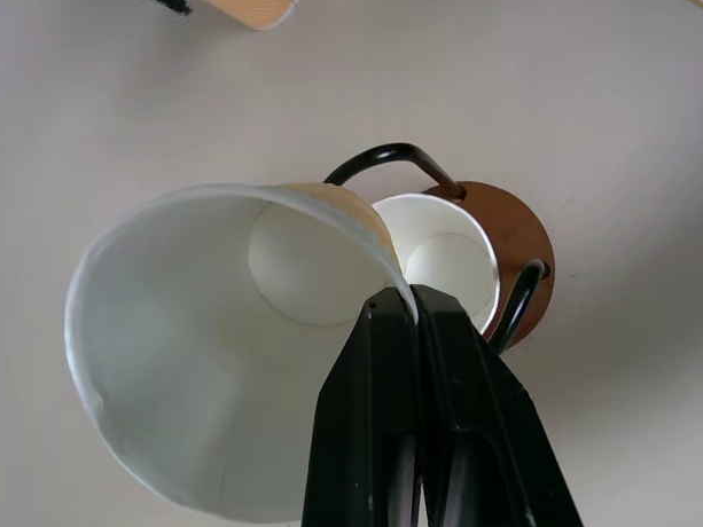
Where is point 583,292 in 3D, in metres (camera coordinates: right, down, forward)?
(0.132, 0.017, 0.256)

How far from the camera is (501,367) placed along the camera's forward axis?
0.068 metres

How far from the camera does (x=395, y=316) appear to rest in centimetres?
7.7

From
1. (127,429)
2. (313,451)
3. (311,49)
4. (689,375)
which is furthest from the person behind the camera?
(311,49)

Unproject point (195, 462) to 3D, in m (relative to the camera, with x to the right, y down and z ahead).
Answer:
(-0.034, 0.044, 0.098)

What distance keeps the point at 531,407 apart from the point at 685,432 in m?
0.246

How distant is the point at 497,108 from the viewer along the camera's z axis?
27.3 centimetres

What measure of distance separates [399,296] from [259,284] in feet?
0.282

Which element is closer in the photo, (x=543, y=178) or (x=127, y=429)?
(x=127, y=429)

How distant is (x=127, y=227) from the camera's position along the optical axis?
0.083 metres

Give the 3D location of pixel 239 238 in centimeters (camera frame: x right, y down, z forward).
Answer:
(-3.7, -0.8, 15.0)

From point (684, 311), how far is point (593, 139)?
0.345 feet

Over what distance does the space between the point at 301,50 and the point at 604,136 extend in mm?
214

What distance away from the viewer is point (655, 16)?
0.241 m

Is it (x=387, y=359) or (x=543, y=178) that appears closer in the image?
(x=387, y=359)

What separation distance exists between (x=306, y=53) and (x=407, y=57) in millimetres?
79

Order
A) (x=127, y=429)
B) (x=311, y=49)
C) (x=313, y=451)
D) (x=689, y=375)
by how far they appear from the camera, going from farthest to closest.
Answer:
(x=311, y=49) → (x=689, y=375) → (x=127, y=429) → (x=313, y=451)

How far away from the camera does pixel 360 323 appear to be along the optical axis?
0.253 feet

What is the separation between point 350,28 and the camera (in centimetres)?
31.4

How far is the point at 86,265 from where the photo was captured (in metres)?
0.083

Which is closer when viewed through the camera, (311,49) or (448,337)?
(448,337)

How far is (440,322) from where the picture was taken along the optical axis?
7.5cm

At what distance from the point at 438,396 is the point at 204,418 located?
0.226 ft
